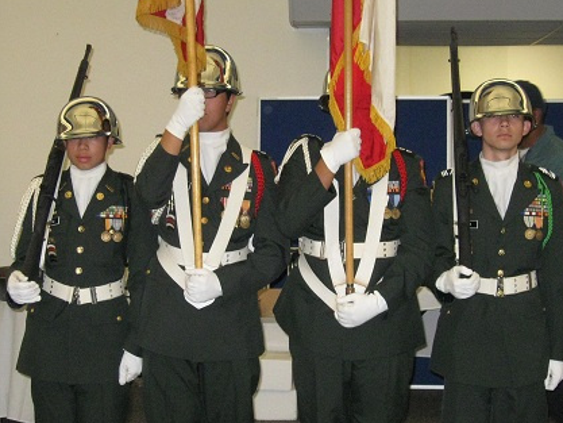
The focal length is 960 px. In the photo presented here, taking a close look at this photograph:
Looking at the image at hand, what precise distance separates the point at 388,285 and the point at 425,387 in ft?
11.7

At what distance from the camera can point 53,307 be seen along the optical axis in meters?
3.26

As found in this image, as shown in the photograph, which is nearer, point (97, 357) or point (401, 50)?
point (97, 357)

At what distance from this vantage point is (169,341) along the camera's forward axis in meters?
3.08

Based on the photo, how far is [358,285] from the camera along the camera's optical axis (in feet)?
9.91

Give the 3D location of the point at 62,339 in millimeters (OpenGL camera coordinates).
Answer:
(-730, -428, -3205)

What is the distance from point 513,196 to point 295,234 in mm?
795

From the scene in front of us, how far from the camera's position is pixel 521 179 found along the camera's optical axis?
10.9 ft

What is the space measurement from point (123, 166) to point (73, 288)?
12.9ft

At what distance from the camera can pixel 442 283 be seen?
324cm

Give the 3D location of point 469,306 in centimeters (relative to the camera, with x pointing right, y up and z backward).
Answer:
(64, -32, -327)

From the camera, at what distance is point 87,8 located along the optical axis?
7.05m

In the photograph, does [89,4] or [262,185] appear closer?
[262,185]

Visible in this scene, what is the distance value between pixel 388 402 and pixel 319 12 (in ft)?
12.8

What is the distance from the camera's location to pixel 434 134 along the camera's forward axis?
6.20 m

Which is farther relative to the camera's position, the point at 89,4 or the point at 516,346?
the point at 89,4

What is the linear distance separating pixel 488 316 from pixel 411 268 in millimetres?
368

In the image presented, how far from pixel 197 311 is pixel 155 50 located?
4.26m

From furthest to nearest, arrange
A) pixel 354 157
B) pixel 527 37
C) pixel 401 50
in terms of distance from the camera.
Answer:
pixel 401 50 > pixel 527 37 > pixel 354 157

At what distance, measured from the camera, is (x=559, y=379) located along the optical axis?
3.25m

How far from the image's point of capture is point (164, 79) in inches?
278

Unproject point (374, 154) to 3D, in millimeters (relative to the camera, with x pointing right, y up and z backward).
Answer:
(305, 186, -3140)

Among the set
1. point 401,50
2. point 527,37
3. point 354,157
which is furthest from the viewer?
point 401,50
